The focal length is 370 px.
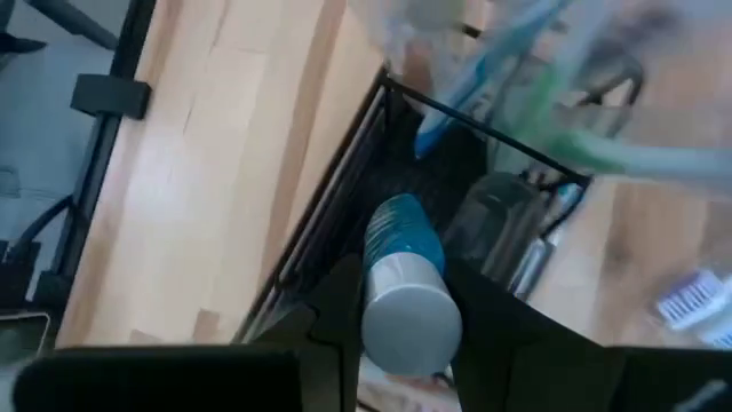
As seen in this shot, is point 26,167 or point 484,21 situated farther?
point 26,167

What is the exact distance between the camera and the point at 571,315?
19.5 cm

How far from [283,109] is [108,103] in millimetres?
126

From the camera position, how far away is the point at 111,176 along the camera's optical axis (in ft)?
0.85

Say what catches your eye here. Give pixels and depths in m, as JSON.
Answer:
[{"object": "white-and-blue tube", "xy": [403, 287], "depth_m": 0.077}]

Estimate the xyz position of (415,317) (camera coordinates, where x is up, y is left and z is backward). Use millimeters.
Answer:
(-23, -10, -78)

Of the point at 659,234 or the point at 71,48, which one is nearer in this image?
the point at 659,234

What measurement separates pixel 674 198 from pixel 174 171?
29.7 cm

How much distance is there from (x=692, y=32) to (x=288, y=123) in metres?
0.23

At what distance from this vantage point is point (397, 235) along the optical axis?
0.350 ft

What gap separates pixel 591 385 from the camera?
1.67 inches

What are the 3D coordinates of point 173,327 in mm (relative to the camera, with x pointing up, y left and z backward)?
(-77, 124, -237)

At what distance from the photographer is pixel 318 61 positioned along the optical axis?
239 millimetres

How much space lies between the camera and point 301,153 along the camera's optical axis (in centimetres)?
23.4

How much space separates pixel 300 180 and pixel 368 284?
0.15 metres

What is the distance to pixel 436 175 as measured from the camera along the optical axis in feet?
0.69

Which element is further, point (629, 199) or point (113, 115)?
point (113, 115)

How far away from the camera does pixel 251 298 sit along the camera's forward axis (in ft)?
0.75
